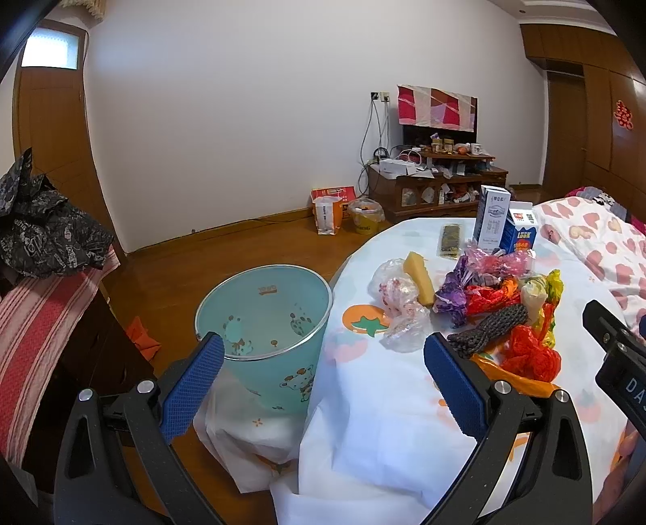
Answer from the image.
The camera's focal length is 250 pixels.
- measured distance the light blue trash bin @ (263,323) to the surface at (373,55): 223 cm.
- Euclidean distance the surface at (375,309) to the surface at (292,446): 30 cm.
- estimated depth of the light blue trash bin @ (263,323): 51 cm.
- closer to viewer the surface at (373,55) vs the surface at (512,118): The surface at (373,55).
